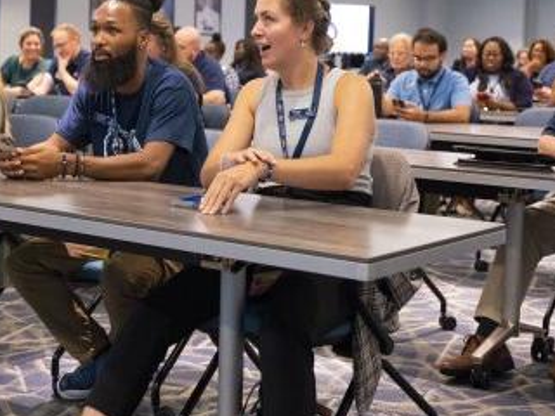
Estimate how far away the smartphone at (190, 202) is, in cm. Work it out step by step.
Opposite edges: (176, 198), (201, 202)
True size parallel to the image plane ≈ 6.4 cm
Size in pixels = √((201 - 176)² + (202 - 198)²) = 25 px
Focal length ≈ 1040 px
Depth = focal length · true size / size in pixels = 1040 · 6.4 / 25 = 266.2 cm
